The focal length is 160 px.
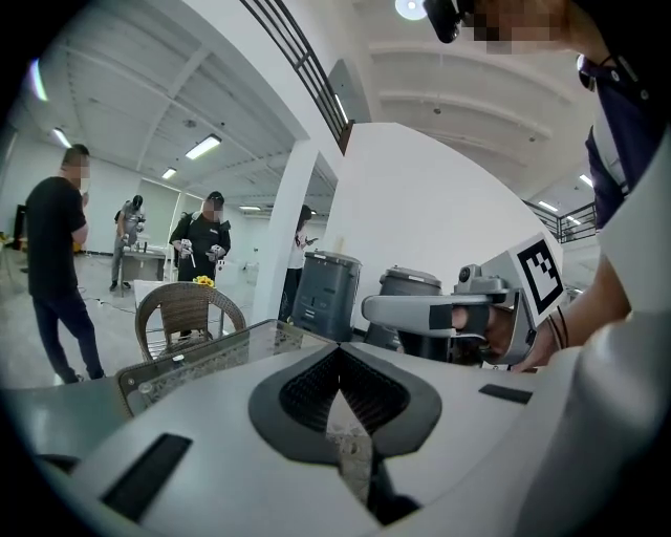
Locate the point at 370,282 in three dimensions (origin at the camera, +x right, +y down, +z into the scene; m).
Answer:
(0.445, 0.203, 2.085)

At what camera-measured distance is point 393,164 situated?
2.051m

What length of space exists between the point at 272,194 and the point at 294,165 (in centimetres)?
281.7

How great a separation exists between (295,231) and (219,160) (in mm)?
2610

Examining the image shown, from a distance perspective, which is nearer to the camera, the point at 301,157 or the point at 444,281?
the point at 301,157

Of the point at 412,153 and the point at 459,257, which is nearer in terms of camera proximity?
the point at 459,257

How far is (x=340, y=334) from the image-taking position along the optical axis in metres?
1.565

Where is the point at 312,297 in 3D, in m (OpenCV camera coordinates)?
(-0.237, 0.290, 1.508)

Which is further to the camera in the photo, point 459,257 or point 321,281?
point 459,257

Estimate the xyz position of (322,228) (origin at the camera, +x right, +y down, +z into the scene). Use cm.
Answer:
(-46.6, -122.7, 481.3)

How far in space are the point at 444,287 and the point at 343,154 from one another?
256.3 centimetres

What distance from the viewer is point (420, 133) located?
192.8 cm

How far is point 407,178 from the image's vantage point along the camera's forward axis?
1.986 m

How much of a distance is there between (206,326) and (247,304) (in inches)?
97.31

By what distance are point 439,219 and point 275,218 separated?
6.707 feet

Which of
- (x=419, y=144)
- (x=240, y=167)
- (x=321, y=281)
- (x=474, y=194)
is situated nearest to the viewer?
(x=321, y=281)

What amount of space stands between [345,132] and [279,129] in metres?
1.316

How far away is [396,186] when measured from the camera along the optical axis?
203.2 cm

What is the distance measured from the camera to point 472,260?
5.577 ft

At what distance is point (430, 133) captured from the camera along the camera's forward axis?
11.995 ft

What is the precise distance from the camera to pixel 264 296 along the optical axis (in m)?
1.542

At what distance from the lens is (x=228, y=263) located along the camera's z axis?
3405mm

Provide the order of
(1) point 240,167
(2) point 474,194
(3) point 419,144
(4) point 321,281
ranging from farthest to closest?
(1) point 240,167, (3) point 419,144, (2) point 474,194, (4) point 321,281
